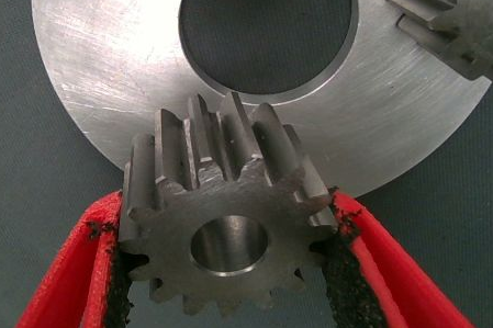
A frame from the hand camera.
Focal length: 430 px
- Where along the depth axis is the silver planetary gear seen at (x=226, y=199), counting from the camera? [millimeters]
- 76 mm.
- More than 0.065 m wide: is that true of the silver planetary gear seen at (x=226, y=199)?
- No.
